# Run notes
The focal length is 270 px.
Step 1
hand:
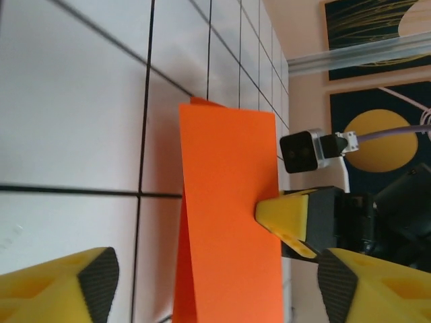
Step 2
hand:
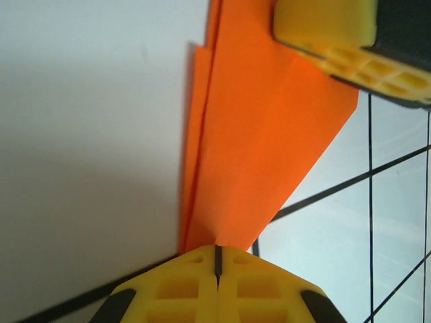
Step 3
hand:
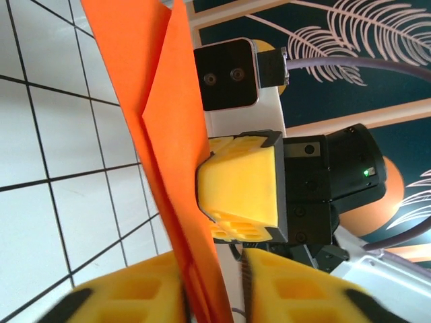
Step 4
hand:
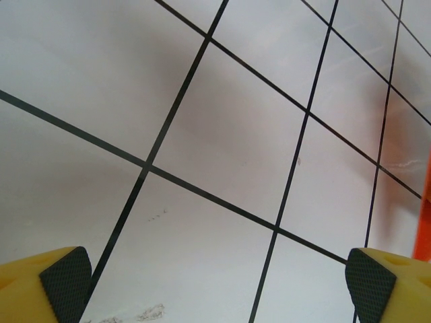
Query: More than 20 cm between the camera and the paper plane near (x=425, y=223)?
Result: Yes
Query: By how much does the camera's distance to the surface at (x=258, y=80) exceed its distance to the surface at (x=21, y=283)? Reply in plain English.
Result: 13 cm, approximately.
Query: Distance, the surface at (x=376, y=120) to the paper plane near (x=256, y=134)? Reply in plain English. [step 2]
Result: Just about 10 cm.
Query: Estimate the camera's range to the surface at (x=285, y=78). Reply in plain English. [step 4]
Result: 21 cm.
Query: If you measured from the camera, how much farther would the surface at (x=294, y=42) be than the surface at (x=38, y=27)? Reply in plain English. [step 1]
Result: About 59 cm.
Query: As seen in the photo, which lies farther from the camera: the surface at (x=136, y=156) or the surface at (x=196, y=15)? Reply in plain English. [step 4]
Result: the surface at (x=196, y=15)
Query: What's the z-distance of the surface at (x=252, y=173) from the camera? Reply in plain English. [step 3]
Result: 10 cm from the camera.
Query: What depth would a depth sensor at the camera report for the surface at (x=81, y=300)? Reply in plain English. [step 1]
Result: I'd say 7 cm.
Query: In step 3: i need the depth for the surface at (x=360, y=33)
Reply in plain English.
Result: Somewhere near 64 cm.
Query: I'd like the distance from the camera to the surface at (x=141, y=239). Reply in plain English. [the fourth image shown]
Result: I'd say 14 cm.
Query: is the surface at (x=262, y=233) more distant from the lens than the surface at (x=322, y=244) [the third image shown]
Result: No
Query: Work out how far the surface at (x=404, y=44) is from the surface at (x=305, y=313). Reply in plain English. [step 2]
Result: Looks like 8 cm.
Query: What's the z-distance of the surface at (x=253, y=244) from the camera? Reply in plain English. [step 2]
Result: It's 11 cm away.
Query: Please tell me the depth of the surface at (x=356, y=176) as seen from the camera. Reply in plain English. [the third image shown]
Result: 22 cm from the camera.
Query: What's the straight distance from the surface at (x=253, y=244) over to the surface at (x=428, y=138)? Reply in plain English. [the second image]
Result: Around 20 cm, point to point.
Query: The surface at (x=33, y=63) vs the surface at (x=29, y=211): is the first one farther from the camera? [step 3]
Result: Yes
